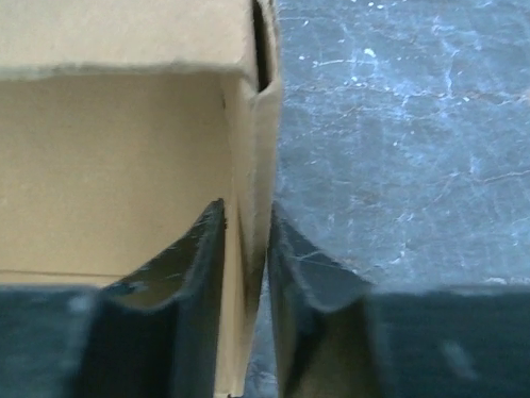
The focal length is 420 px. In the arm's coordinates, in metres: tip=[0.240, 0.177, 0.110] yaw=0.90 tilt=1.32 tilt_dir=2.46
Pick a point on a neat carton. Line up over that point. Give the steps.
Neat carton: pixel (76, 101)
Going straight down, the gripper lands at: (244, 211)
Gap right in the picture ≈ -0.071 m
Gap up in the picture ≈ 0.049 m
Picture right, in the arm's axes = (cos(yaw), sin(yaw)) = (cos(0.90), sin(0.90)) = (0.622, 0.783)
Picture up, in the arm's axes = (-sin(yaw), cos(yaw)) = (-0.783, 0.622)
Move = gap right · picture right + gap up · picture up = -0.071 · (0.622, 0.783) + 0.049 · (-0.783, 0.622) = (-0.083, -0.025) m
Goal = tip + move = (0.240, 0.177) + (-0.083, -0.025) = (0.157, 0.152) m
Distance to move = √((-0.083)² + (-0.025)²) = 0.087 m
Lined up to begin with (within 0.02 m)? 0.087 ≥ 0.02, so no
